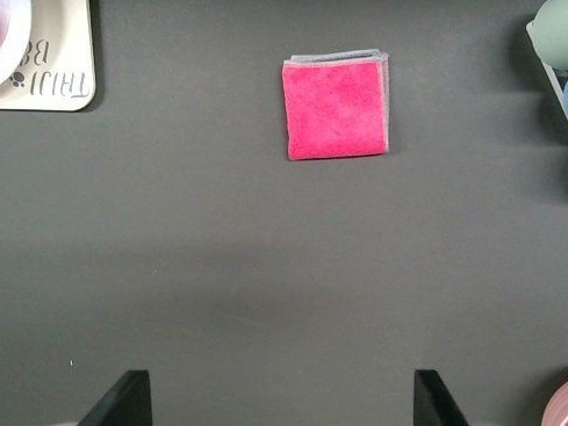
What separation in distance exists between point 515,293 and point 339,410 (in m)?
0.289

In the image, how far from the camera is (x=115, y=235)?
620mm

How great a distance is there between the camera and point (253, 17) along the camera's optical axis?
542 mm

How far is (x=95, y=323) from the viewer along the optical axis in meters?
0.650

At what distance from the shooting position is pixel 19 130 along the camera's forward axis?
609 millimetres

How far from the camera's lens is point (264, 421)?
25.43 inches

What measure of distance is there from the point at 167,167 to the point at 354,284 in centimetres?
28.8

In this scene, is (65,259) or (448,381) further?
(65,259)

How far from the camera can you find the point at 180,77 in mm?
566

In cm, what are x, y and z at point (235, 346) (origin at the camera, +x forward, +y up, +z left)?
(62.8, -18.8, 6.8)

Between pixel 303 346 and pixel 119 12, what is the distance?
490mm

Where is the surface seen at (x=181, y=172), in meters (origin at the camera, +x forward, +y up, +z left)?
(0.590, 0.052, 0.132)

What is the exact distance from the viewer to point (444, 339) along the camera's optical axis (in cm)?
58.6

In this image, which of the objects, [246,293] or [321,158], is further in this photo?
[246,293]

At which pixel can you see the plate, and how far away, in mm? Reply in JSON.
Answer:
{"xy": [13, 40], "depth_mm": 584}

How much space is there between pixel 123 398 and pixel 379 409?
56.6 centimetres

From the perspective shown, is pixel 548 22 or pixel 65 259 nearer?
pixel 548 22

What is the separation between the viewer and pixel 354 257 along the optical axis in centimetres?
58.1
